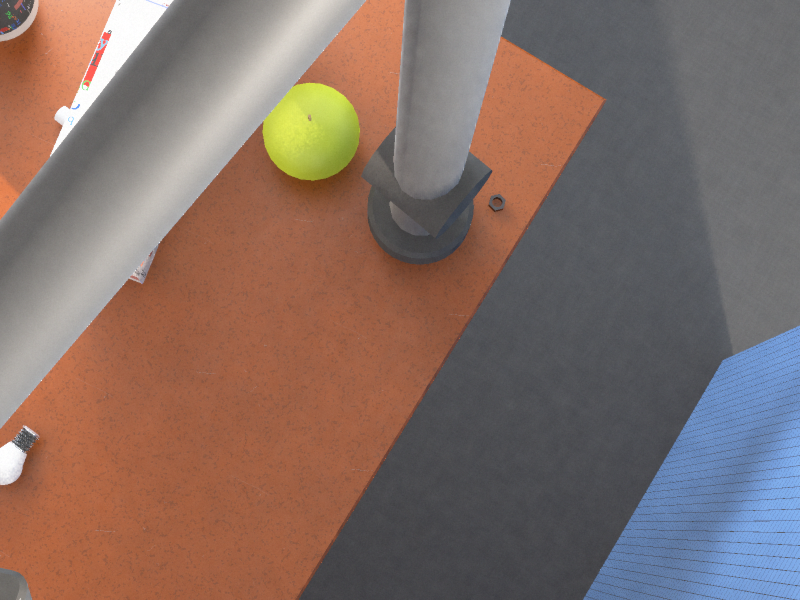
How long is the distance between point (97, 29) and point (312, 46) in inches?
31.01

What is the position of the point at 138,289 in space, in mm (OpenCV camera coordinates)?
(-216, -9, 1198)

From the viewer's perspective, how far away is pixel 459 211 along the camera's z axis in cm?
107.9

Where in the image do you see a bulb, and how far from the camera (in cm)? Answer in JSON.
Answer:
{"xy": [15, 455], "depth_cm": 115.1}

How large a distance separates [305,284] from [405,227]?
10.3cm

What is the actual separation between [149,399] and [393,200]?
0.916 feet

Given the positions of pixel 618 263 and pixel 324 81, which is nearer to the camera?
pixel 324 81

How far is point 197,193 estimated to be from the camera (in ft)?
1.717

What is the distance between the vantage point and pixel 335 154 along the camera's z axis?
1159mm

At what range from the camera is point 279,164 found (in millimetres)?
1173

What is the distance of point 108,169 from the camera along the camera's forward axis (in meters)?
0.507

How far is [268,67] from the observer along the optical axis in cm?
48.9

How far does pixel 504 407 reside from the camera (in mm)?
1855

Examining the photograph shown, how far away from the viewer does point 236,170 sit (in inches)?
47.87

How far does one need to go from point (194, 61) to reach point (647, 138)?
1.488 meters

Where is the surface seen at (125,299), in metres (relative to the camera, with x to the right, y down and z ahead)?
(-0.227, 0.000, 1.197)

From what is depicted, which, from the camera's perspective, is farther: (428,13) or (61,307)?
(428,13)

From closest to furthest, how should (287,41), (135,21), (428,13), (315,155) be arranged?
(287,41) < (428,13) < (135,21) < (315,155)
